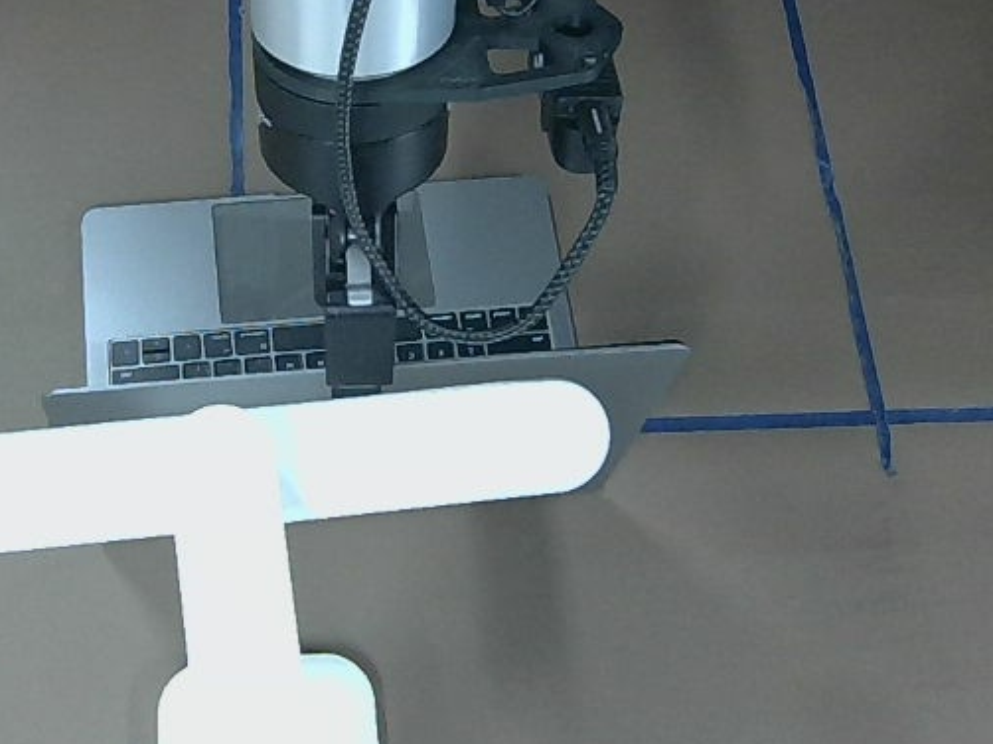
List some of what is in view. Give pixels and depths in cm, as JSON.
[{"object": "grey laptop", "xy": [202, 304], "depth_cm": 86.1}]
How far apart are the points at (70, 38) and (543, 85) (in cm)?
53.9
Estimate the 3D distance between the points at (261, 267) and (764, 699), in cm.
39.6
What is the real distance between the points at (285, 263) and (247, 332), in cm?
5.6
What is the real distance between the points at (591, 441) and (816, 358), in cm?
44.8
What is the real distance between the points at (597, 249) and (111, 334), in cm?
32.3
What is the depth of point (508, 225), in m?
0.89
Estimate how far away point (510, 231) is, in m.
0.89
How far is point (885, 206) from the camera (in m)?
0.92
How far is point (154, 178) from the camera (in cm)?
90.8
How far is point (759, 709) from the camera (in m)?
0.78
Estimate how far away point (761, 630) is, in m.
0.80
